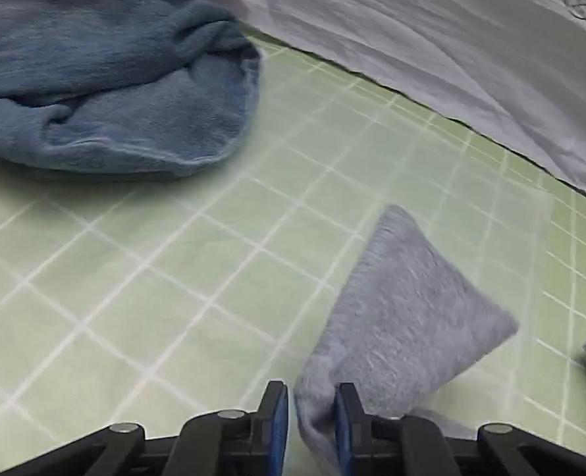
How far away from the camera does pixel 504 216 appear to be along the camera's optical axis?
1.146 feet

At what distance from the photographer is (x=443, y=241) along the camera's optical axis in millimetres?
306

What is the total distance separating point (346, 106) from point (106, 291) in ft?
0.86

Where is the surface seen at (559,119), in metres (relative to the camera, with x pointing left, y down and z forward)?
(-0.262, -0.122, 0.427)

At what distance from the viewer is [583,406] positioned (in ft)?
0.78

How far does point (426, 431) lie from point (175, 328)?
145mm

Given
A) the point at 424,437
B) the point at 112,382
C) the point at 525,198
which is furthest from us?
the point at 525,198

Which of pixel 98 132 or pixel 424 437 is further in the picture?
pixel 98 132

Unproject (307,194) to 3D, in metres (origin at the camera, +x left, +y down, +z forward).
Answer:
(-0.009, -0.027, 0.303)

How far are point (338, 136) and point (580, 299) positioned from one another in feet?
0.70

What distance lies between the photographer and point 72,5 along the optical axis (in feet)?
1.07

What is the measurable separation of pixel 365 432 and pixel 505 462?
34mm

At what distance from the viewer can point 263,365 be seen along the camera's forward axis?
0.21 meters

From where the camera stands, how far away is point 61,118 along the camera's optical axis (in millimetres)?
273

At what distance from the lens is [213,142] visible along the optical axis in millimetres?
296

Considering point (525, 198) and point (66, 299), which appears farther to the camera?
point (525, 198)

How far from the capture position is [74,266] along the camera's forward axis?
221mm

